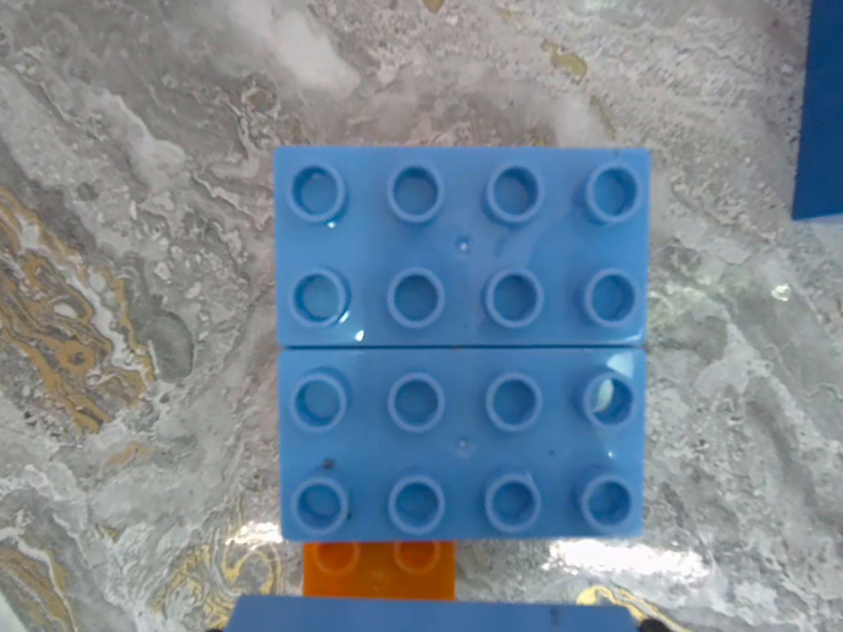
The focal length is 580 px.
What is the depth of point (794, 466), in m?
0.142
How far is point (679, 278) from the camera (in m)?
0.138
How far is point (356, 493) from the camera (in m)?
0.096
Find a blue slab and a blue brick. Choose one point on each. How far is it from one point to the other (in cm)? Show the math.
Blue slab: pixel (397, 442), depth ≈ 9.6 cm
Blue brick: pixel (838, 34), depth ≈ 12.5 cm
Difference in the image plane ≈ 12.1 cm
Depth difference = 12.5 - 9.6 = 2.9 cm
Straight-line distance = √(difference in the image plane² + depth difference²) = √(12.1² + 2.9²) = 12.4 cm
